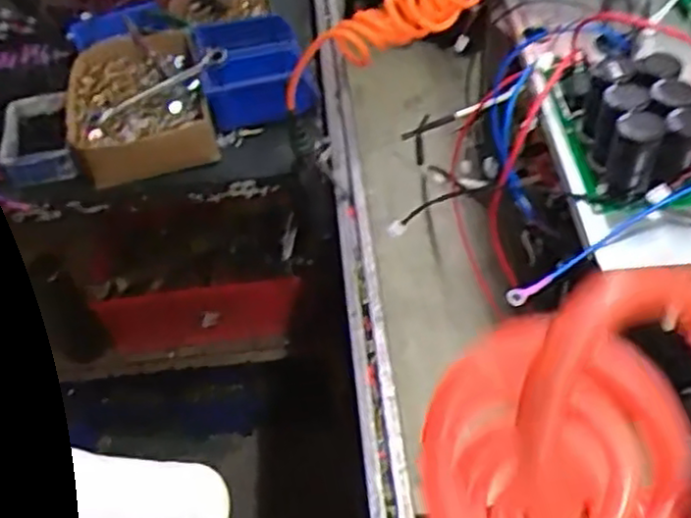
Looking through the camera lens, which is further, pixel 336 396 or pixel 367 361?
pixel 336 396

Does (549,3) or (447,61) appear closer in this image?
(549,3)

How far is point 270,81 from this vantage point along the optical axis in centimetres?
94.2

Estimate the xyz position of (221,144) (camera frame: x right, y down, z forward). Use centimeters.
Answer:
(-17.1, -15.8, 97.9)

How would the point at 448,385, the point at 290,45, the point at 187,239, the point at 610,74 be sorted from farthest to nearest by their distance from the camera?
the point at 187,239
the point at 290,45
the point at 610,74
the point at 448,385

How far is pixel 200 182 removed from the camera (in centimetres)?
94.2

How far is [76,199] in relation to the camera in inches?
36.30

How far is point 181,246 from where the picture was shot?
4.244 ft

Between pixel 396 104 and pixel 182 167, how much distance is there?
35.3 centimetres

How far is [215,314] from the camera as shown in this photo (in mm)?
1205

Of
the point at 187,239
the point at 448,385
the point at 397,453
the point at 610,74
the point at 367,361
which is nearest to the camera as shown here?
the point at 448,385

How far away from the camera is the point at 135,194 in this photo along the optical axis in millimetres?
939

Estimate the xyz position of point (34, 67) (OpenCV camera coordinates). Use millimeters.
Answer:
(-480, -296, 1096)

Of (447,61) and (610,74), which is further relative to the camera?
(447,61)

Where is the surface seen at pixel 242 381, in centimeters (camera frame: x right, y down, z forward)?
(-21.5, 25.7, 149.1)

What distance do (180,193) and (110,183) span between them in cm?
9.2

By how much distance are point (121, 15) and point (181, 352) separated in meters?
0.55

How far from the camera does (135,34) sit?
105.4cm

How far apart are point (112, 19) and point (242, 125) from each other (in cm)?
28.3

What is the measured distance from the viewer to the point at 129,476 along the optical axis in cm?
34.7

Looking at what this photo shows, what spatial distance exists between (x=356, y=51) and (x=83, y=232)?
69.6 cm

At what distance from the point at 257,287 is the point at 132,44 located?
0.42 m

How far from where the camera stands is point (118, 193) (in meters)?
0.93
